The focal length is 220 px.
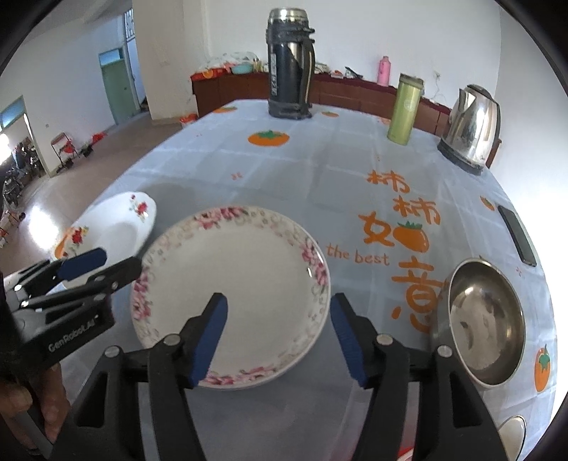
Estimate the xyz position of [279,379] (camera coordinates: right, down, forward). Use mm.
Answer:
(2, 109, 150)

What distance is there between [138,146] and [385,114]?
3.268 meters

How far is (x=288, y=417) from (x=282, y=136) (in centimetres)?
47.8

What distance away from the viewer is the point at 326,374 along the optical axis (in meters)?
0.151

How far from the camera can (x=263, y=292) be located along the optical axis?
0.198 metres

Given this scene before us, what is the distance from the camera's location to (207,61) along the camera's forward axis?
1.839 meters

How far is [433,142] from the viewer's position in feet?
1.613

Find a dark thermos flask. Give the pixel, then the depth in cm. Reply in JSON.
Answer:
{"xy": [289, 64], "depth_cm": 40.3}

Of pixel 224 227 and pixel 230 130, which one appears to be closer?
pixel 224 227

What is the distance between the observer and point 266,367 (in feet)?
0.448

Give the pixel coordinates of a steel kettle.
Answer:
(472, 124)

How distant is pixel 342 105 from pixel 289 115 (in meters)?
1.737

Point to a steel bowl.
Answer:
(486, 323)

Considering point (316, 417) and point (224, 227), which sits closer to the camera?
point (316, 417)

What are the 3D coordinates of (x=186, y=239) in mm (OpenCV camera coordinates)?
(-97, -4, 218)

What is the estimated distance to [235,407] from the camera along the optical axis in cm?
13.3

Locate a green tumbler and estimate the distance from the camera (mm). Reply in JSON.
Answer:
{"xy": [405, 110], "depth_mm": 379}

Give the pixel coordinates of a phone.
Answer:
(518, 234)

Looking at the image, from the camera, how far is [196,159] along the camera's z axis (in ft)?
1.249

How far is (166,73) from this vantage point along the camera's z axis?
2.273 m

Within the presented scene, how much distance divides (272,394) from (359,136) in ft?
1.713

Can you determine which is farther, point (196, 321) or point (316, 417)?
point (316, 417)
